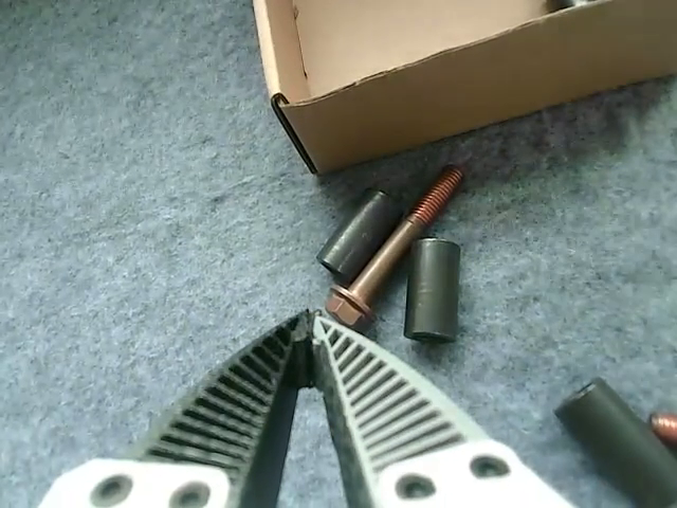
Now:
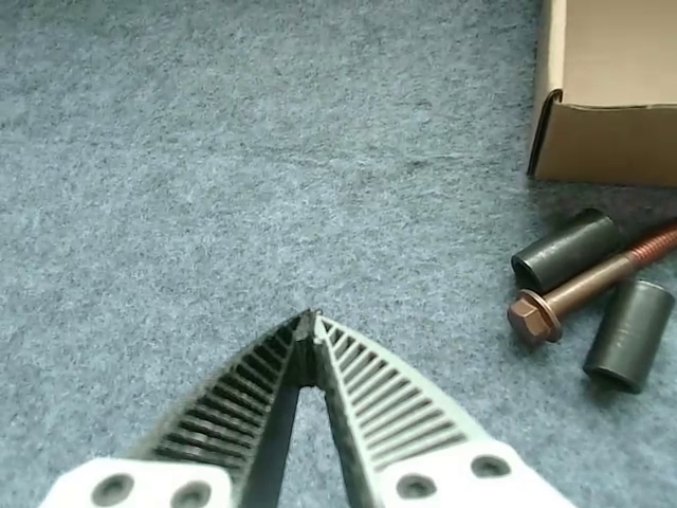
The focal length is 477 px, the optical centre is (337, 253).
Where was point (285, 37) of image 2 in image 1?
[63, 119]
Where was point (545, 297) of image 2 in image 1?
[351, 285]
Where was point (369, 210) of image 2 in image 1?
[186, 260]
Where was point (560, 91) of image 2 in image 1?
[279, 95]
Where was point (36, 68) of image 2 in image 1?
out of view
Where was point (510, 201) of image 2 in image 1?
[307, 204]
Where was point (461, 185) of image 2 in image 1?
[261, 205]
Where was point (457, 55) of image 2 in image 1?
[225, 84]
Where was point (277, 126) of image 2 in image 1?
[79, 209]
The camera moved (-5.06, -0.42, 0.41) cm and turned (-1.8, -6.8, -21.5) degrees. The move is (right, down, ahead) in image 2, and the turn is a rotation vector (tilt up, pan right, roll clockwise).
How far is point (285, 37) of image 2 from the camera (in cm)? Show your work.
Match in image 1: (63, 119)
Lens distortion: small
With the camera's turn undone = (63, 119) rotated by (1.8, 6.8, 21.5) degrees = (196, 33)
Shift in x = 196 - 285 = -89 px
Pixels from centre = 196 - 337 = -141 px
Depth = (focal length × move right - pixels from centre × move ahead) / shift = (477 × (-5.06) - (-141) × 0.41) / (-89) = (-2413.62 - (-57.81)) / (-89) = -2355.81 / (-89) = 26.5 cm
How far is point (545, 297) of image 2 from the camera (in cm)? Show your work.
Match in image 1: (351, 285)
Lens distortion: small
With the camera's turn undone = (351, 285) rotated by (1.8, 6.8, 21.5) degrees = (397, 284)
Shift in x = 397 - 545 = -148 px
Pixels from centre = 397 - 337 = 60 px
Depth = (focal length × move right - pixels from centre × move ahead) / shift = (477 × (-5.06) - 60 × 0.41) / (-148) = (-2413.62 - 24.6) / (-148) = -2438.22 / (-148) = 16.5 cm
